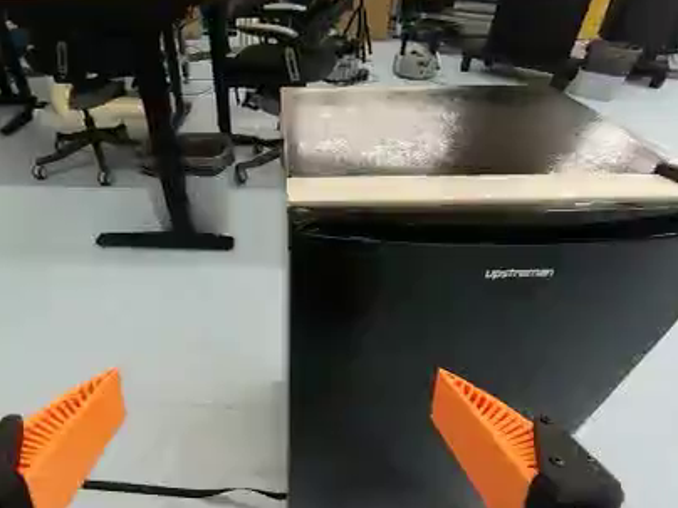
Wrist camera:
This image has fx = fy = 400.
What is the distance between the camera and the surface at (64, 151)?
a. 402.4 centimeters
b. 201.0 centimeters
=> b
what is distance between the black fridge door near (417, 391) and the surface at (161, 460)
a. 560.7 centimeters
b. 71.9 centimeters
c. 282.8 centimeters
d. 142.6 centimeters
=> b
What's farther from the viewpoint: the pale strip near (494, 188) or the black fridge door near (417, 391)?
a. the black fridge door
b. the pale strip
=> a
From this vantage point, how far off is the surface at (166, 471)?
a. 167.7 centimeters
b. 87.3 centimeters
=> b
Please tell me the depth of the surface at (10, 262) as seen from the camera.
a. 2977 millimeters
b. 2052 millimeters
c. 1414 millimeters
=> c
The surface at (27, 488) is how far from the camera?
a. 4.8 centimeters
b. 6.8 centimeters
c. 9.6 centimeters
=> c
